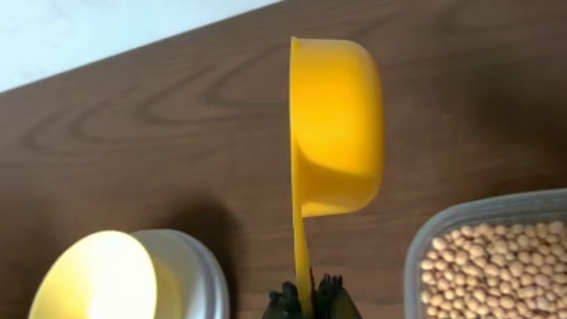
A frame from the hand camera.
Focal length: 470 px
What depth would a depth sensor at the camera report for the spot at pixel (109, 309)? Answer in centimetres.
Around 37.0 cm.

Which is farther away in this picture, the spot at pixel (444, 205) or the spot at pixel (256, 228)?
The spot at pixel (256, 228).

What distance is the spot at pixel (177, 273) from the camera at? Answer in centimetres.
Around 36.1 cm.

Which object, the spot at pixel (212, 312) or the spot at pixel (39, 136), has more distance to the camera?
The spot at pixel (39, 136).

Estimate depth: the spot at pixel (157, 99). Answer in centimetres.
Around 53.3 cm.

